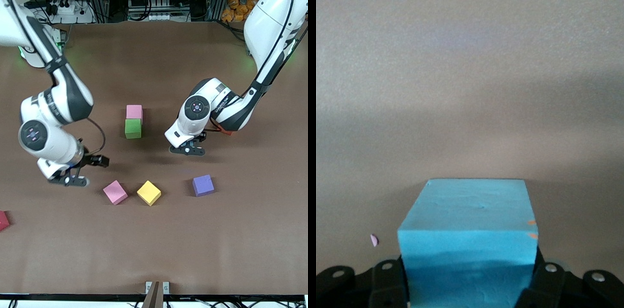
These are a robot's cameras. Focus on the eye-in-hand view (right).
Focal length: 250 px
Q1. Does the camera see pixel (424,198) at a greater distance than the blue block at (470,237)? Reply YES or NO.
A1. YES

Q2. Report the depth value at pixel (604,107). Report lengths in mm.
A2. Close to 143 mm.

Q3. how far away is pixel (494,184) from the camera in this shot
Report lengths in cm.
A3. That's 14.8 cm.

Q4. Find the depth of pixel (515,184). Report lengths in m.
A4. It's 0.147 m away.

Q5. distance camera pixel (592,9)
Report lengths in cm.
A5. The depth is 13.0 cm.

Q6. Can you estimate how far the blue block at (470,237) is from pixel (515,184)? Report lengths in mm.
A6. Straight line: 53 mm.

